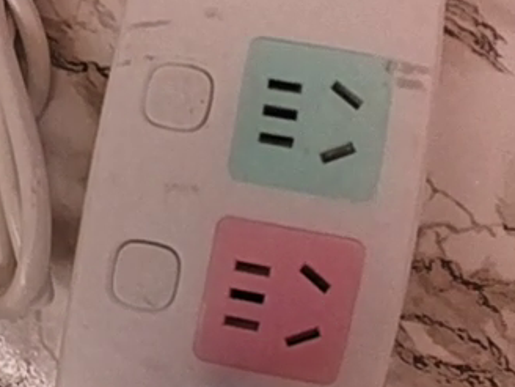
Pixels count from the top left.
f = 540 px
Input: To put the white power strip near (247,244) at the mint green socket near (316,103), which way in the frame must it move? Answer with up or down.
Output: up
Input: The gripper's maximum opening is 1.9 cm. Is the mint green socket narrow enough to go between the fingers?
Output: no
